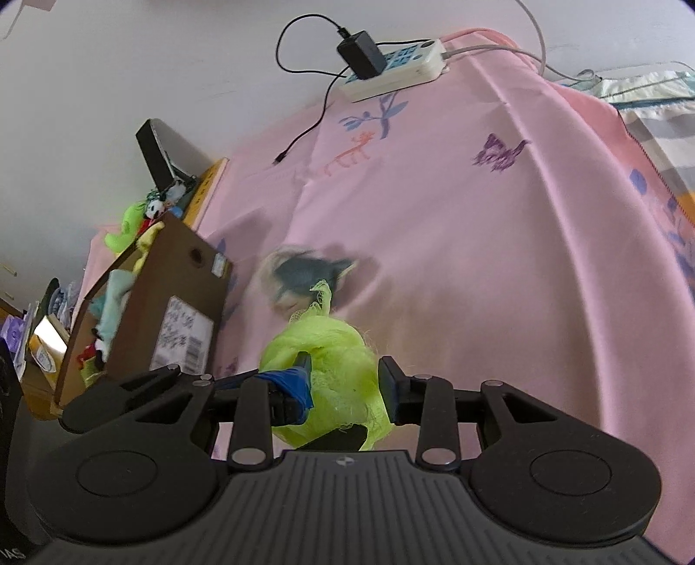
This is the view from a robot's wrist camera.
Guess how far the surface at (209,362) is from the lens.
About 31.4 cm

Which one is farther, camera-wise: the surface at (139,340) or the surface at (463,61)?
The surface at (463,61)

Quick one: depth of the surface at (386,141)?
About 35.0 cm

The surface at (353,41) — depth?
About 35.3 cm

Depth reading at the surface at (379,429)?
About 13.3 cm

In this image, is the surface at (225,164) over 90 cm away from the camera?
No

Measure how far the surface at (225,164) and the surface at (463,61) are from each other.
About 52.5 cm

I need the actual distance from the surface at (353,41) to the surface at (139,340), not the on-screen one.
About 44.2 cm

